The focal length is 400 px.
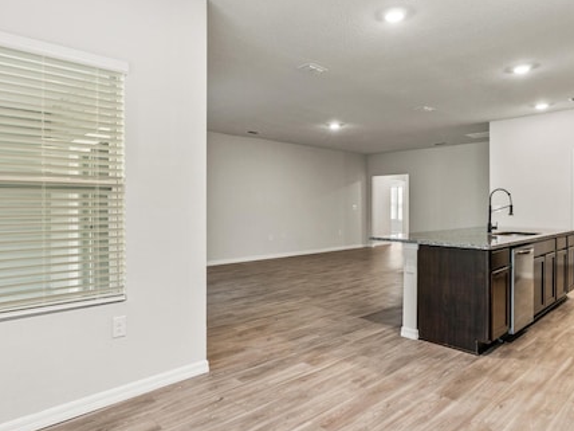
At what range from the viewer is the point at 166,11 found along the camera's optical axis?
2566 millimetres

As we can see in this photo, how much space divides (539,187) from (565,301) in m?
2.05

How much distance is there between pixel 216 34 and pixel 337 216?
7.55m

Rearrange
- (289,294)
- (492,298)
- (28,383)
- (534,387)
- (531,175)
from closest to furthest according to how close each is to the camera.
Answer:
(28,383), (534,387), (492,298), (289,294), (531,175)

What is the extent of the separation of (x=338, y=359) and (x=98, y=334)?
1.75m

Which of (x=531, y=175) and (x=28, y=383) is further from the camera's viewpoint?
(x=531, y=175)

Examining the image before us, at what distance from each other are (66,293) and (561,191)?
263 inches

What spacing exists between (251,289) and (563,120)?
531cm

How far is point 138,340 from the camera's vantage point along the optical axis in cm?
250

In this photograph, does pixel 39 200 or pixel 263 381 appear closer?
pixel 39 200

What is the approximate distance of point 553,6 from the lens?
2.86m

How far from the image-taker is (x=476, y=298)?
3.25m

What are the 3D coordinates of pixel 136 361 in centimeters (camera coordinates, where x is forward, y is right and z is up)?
(250, -94, -90)

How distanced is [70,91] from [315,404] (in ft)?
7.55

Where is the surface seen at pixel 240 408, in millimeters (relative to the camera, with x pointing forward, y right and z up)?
(2396, -275, -1122)

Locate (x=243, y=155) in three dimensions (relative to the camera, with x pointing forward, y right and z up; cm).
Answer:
(835, -93, 128)

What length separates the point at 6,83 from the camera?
1.97 meters

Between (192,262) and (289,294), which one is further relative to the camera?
(289,294)

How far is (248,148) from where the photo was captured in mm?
8438

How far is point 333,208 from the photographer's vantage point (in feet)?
34.1

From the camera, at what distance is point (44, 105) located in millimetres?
2094

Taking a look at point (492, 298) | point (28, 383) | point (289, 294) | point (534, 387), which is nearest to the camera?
point (28, 383)

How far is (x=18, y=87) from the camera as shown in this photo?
2012 mm
